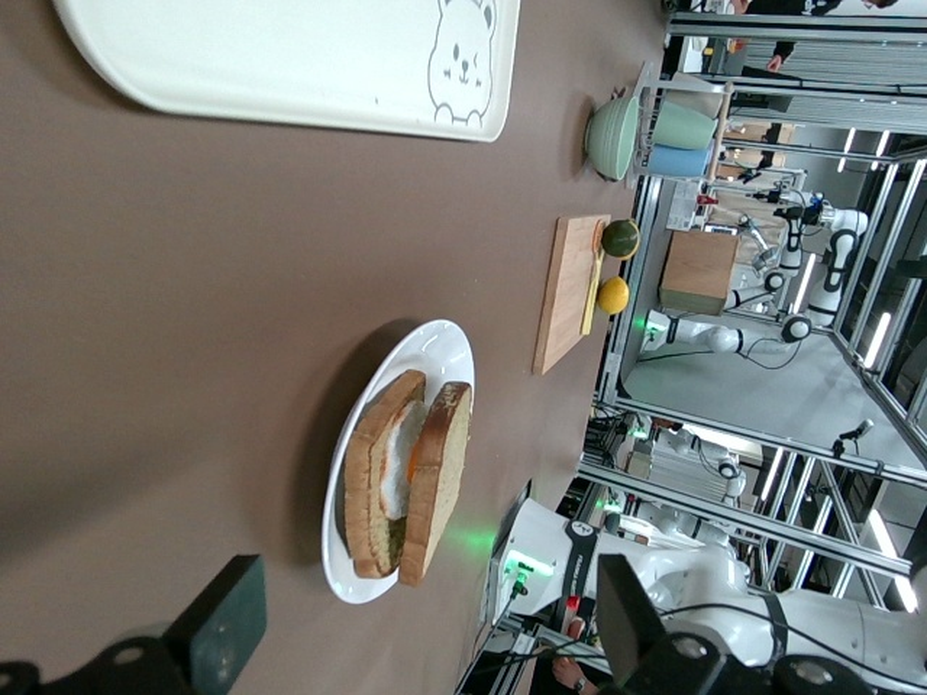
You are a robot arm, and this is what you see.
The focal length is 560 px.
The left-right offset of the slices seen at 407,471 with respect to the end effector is thirty-four millimetres to the left.
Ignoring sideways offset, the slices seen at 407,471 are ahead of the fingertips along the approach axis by two hundred thirty-nine millimetres.
